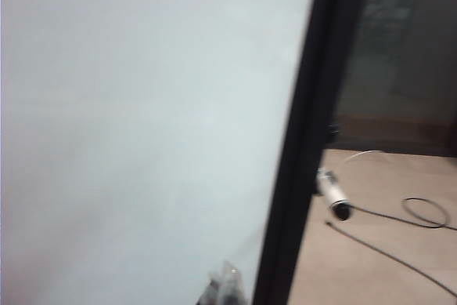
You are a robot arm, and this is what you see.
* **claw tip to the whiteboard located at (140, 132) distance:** 22 cm
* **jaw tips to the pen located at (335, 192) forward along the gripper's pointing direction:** 17 cm
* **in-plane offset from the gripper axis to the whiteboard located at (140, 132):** 9 cm left, then 6 cm down
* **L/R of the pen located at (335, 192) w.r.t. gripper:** right
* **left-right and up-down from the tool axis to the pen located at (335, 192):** 7 cm right, then 11 cm down
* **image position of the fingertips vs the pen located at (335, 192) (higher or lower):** lower
